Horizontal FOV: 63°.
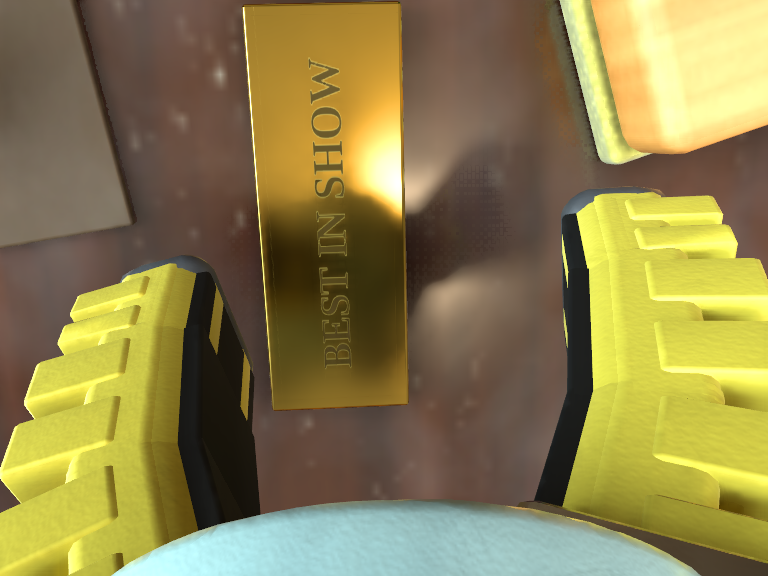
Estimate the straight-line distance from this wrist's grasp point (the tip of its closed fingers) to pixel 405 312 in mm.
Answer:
58

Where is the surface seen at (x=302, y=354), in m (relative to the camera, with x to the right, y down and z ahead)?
(-0.023, 0.019, 0.178)

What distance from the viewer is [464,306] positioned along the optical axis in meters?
0.185

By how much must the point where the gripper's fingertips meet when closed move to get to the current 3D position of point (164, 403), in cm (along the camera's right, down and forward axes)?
(-3.2, 1.0, -3.2)

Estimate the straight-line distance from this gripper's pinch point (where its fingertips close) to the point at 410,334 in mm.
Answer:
69

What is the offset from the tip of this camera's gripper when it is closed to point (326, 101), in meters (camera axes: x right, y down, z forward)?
(-0.017, -0.054, 0.044)

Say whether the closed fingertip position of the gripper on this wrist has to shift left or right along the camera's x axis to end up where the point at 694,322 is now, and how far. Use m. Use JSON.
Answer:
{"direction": "right", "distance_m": 0.037}

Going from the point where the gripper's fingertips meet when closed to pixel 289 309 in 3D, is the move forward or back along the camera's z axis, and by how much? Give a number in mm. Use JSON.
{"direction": "forward", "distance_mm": 56}

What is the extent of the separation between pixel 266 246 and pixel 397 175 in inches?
1.59

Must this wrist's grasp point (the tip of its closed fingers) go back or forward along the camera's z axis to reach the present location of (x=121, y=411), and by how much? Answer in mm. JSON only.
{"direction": "back", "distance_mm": 33}

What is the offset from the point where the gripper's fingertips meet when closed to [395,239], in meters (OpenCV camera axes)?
(0.001, -0.019, 0.053)

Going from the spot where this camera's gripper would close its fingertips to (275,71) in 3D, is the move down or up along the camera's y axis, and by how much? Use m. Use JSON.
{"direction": "up", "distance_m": 0.061}

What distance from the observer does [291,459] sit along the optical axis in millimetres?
194

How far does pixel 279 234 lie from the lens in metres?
0.169

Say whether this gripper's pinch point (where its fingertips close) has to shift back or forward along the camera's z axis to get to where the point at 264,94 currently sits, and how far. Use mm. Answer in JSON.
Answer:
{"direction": "forward", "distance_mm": 43}

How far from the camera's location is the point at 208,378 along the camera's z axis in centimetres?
9.6

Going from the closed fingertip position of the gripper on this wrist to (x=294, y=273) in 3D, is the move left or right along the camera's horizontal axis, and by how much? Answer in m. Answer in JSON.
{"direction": "left", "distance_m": 0.027}

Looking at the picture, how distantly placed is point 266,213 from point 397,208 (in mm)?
35

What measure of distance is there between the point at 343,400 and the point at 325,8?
0.106 meters

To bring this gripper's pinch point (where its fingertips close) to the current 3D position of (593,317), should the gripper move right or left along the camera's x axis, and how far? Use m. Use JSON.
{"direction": "right", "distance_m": 0.027}
